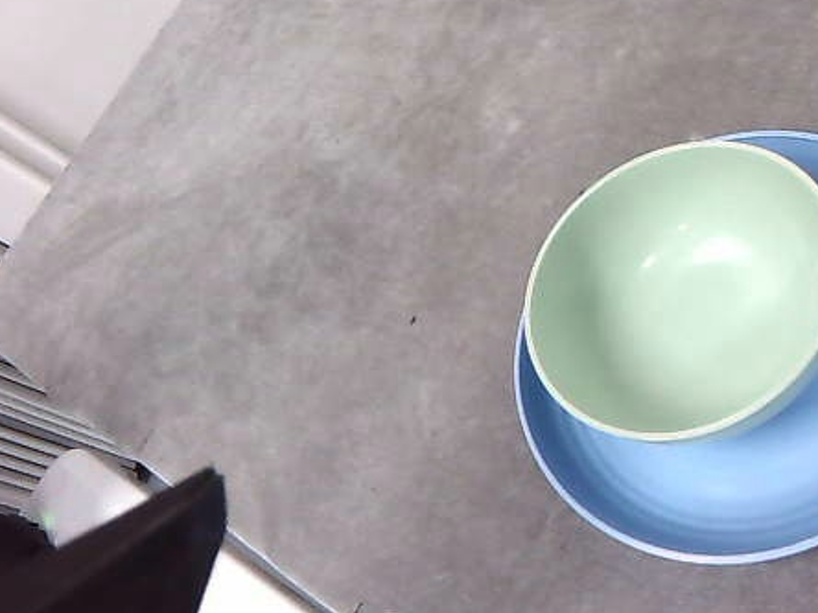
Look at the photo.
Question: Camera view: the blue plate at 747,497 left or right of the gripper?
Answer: right

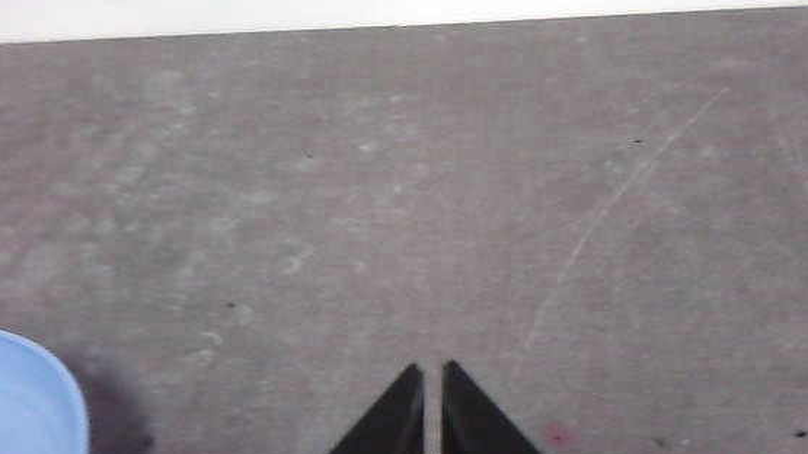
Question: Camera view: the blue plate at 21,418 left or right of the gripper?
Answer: left

